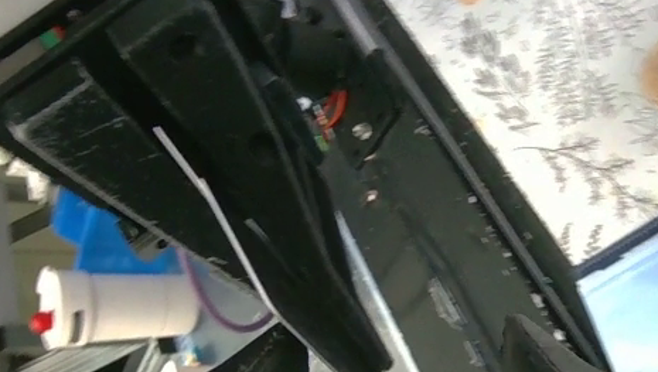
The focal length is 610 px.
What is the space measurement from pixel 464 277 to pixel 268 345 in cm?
32.1

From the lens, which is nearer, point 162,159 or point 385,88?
point 162,159

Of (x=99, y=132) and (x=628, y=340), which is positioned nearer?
(x=99, y=132)

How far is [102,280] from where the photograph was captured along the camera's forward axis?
0.727m

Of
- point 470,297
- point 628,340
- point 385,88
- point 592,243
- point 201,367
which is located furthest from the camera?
point 201,367

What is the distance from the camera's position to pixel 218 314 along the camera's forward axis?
2.401 ft

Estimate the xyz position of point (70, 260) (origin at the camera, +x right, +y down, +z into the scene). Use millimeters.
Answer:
(-1054, 316, 2643)

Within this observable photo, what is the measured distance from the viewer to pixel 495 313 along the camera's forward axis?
39.2cm

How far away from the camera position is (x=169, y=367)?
0.693m

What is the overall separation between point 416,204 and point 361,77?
0.429ft

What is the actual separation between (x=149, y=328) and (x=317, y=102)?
0.369 meters

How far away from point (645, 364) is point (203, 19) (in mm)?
276

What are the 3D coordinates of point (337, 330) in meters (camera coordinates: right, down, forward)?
(0.003, 0.044, 0.183)

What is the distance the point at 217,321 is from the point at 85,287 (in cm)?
14.7

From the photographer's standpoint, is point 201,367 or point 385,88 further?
point 201,367

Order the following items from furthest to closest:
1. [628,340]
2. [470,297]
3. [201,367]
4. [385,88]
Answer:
[201,367] → [385,88] → [470,297] → [628,340]

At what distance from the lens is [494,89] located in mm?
416

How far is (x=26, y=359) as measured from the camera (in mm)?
2325

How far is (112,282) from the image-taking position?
731 mm

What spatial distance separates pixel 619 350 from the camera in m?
0.308

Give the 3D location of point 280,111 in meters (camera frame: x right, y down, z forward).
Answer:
(-0.014, -0.023, 0.201)

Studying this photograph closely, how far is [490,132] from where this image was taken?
0.415 metres

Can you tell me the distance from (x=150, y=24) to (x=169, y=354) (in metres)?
0.734
